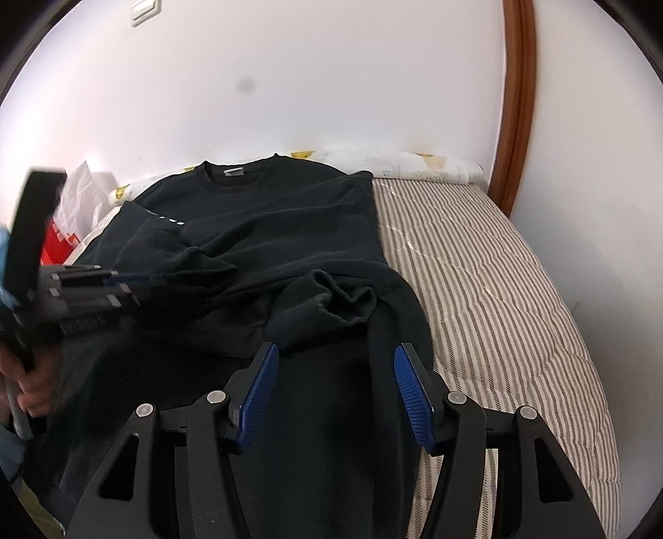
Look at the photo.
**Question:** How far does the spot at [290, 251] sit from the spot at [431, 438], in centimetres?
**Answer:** 23.2cm.

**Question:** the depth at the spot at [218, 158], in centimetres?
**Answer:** 47.2cm.

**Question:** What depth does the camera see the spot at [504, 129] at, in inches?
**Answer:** 14.9in.

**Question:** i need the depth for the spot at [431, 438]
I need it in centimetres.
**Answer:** 6.1cm.

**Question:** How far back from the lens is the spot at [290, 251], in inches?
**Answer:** 10.5in.

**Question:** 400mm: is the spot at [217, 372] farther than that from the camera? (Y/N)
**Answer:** N.

